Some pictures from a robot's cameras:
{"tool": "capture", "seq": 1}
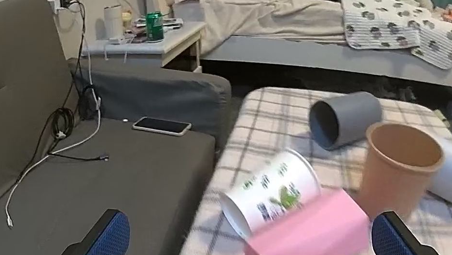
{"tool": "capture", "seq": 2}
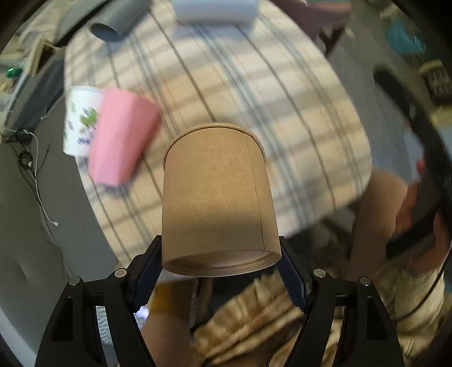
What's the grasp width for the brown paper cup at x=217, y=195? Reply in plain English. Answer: For the brown paper cup at x=217, y=195, the width is 67 mm.
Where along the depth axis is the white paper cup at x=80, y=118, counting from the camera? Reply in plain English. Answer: The white paper cup at x=80, y=118 sits 133 mm from the camera.
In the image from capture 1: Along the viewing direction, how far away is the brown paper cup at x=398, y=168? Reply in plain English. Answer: The brown paper cup at x=398, y=168 sits 252 mm from the camera.
